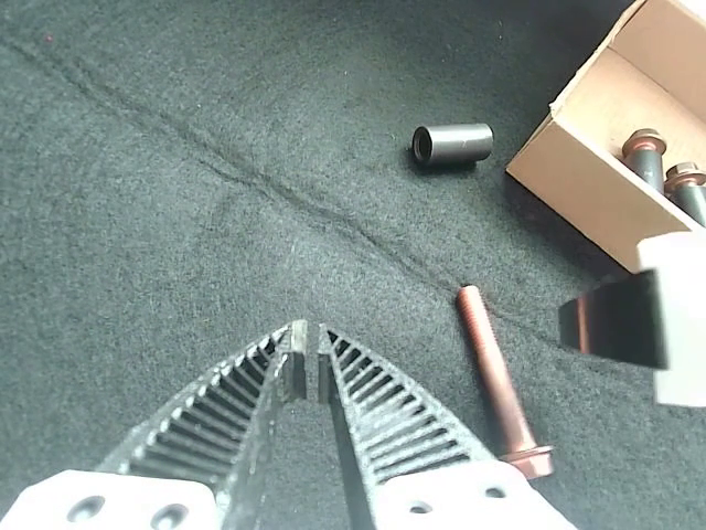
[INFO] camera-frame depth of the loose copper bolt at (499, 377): 185 millimetres
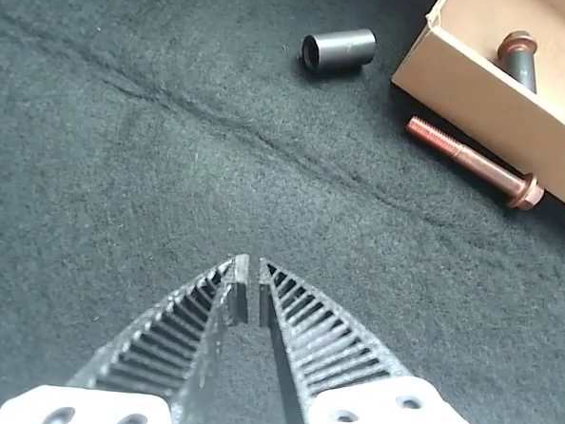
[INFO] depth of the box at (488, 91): 210 millimetres
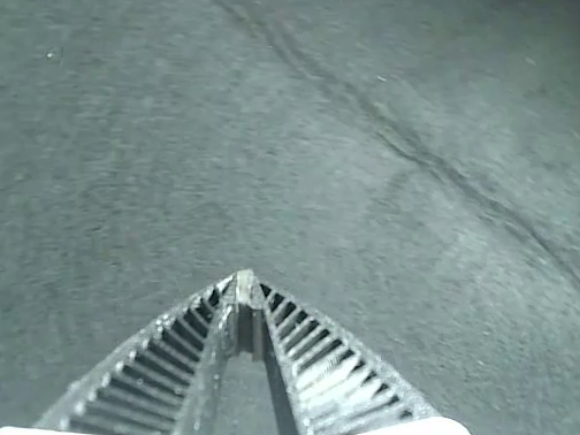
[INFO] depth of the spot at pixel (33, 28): 198 millimetres
